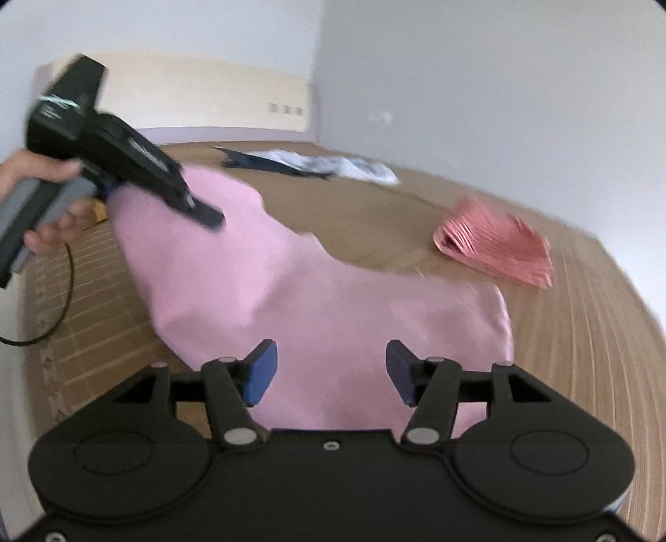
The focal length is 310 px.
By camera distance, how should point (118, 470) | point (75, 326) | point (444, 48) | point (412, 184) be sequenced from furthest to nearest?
point (444, 48), point (412, 184), point (75, 326), point (118, 470)

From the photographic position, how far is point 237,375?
0.317 feet

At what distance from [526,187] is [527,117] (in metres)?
0.386

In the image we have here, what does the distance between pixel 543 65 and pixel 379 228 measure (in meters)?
1.581

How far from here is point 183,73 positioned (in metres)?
1.312

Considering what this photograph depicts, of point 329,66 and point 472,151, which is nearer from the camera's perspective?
point 472,151

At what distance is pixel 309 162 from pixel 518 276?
0.811 meters

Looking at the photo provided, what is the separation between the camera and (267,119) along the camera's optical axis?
6.105ft

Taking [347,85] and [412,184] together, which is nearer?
[412,184]

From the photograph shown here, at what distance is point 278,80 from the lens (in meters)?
1.812

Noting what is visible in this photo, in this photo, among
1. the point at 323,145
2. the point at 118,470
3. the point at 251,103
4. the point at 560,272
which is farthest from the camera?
the point at 323,145

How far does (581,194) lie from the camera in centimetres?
118.1

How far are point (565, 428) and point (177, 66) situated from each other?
1.918 m

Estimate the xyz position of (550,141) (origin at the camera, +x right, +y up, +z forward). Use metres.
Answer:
(1.138, 0.697, 1.216)

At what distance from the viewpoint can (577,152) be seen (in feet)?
3.705

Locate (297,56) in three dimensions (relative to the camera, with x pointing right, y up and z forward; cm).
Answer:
(-25.2, 160.9, 186.9)

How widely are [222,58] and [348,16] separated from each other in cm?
102.1

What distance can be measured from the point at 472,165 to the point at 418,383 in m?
1.765

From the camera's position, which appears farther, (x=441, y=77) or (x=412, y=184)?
(x=441, y=77)

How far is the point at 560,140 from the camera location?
46.36 inches

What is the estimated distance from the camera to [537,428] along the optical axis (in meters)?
0.052

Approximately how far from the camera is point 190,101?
141.4 centimetres

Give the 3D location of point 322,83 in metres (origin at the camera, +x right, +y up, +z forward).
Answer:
(-0.067, 1.447, 2.025)
